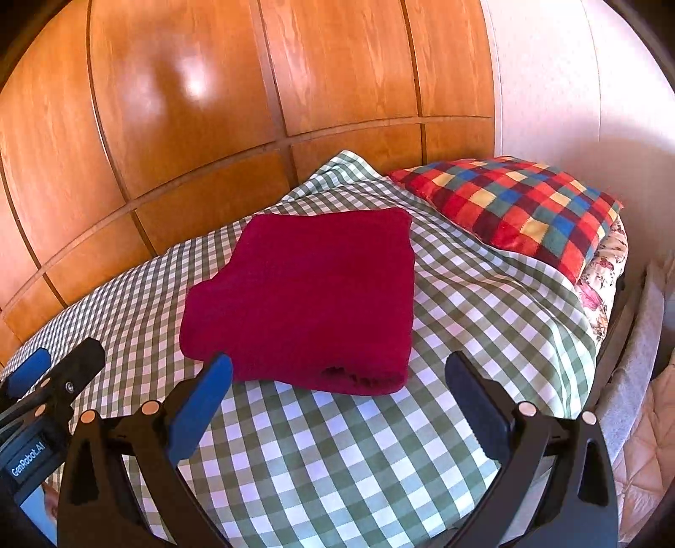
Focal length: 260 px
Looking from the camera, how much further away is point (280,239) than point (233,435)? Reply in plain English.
Subtracting the depth of point (233,435) from that of point (280,239) gives 10.4 centimetres.
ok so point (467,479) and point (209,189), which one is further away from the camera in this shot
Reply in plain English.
Given point (467,479) and point (209,189), the farther one from the lens is point (209,189).
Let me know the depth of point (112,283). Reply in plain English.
The picture puts point (112,283) at a depth of 44.5 centimetres.
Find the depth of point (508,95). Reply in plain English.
The range from the camera to point (508,95) is 59.2 centimetres.
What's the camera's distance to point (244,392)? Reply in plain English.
The depth of point (244,392) is 22.7 centimetres.
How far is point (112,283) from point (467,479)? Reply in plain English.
A straight line from point (112,283) to point (467,479) would be 71.0 centimetres long.
